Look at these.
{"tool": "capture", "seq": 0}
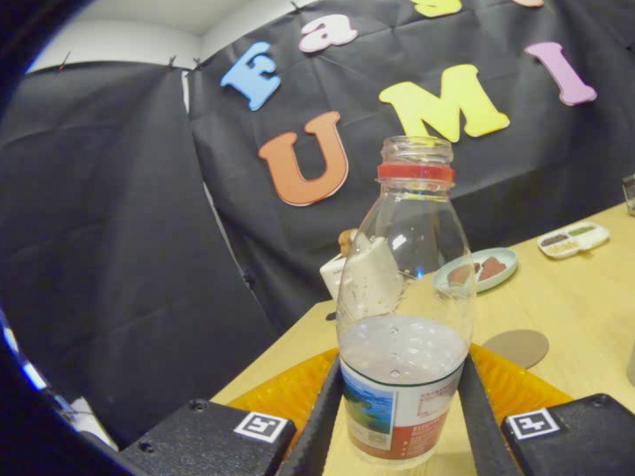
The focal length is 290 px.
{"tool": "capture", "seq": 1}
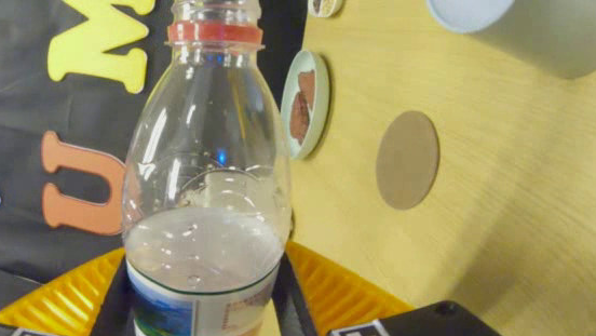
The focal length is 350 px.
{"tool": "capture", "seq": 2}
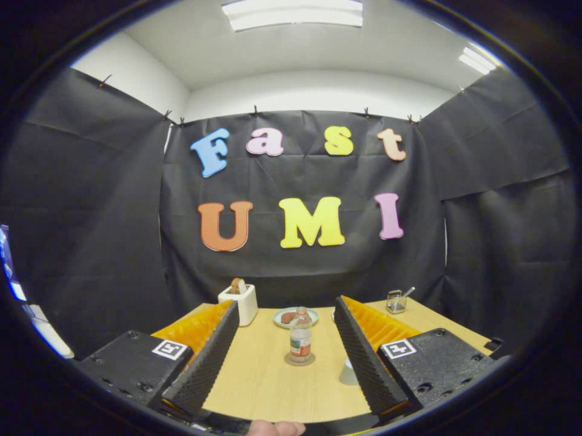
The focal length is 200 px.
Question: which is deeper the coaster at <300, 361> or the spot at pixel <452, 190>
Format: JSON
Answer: {"result": "spot at pixel <452, 190>"}

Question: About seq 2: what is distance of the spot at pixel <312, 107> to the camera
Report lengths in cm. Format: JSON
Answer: {"result_cm": 135.5}

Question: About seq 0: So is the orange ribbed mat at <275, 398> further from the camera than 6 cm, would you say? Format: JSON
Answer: {"result": true}

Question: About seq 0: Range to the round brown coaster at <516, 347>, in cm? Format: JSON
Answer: {"result_cm": 27.4}

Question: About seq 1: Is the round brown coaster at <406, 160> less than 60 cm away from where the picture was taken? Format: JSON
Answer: {"result": true}

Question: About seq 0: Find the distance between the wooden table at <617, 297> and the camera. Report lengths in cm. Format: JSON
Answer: {"result_cm": 22.3}

